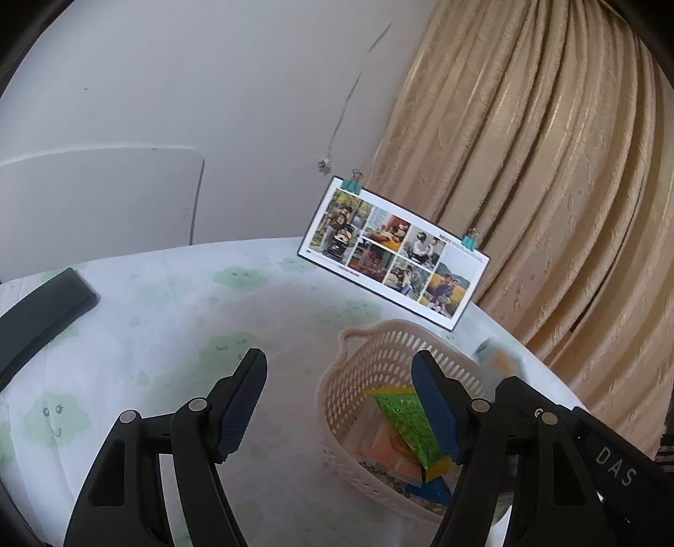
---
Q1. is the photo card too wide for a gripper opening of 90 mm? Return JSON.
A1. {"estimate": true}

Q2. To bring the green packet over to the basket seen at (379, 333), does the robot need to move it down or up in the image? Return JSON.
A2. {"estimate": "up"}

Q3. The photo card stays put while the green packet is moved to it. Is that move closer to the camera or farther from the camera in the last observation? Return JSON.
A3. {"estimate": "farther"}

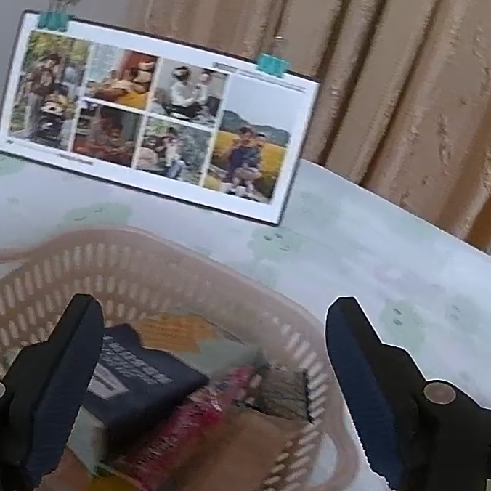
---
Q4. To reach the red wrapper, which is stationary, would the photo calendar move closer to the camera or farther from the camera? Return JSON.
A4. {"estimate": "closer"}

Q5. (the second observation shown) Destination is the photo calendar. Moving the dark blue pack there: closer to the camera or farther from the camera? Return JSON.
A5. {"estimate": "farther"}

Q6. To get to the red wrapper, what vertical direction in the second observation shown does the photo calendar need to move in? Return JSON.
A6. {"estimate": "down"}

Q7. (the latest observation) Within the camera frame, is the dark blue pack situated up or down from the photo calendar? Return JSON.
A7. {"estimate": "down"}

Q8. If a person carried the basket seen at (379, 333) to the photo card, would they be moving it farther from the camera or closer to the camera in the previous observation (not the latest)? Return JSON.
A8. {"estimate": "farther"}

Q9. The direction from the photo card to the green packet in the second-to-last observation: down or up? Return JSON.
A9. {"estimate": "down"}

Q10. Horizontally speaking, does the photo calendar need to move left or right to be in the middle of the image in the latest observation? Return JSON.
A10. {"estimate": "right"}

